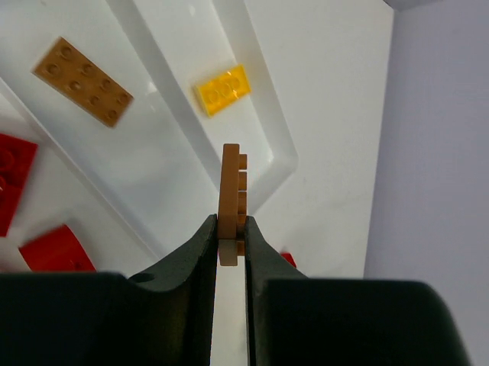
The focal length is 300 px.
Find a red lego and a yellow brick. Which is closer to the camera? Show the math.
Red lego: at (17, 152), depth ~ 18.6 cm
Yellow brick: at (223, 91), depth ~ 29.4 cm
Comparison: 18.6 < 29.4
Closer to the camera: red lego
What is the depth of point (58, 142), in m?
0.218
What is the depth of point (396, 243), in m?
0.658
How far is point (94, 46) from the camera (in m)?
0.223
